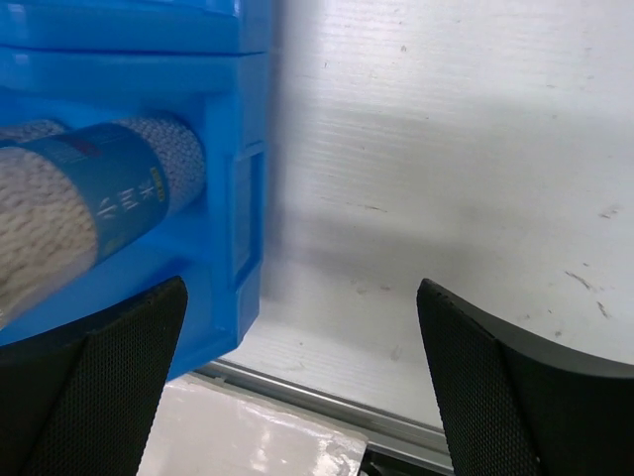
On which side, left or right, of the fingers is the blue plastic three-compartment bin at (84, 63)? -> To center on the blue plastic three-compartment bin at (84, 63), the arm must translate left.
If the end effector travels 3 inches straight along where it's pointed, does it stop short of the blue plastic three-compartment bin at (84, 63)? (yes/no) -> no
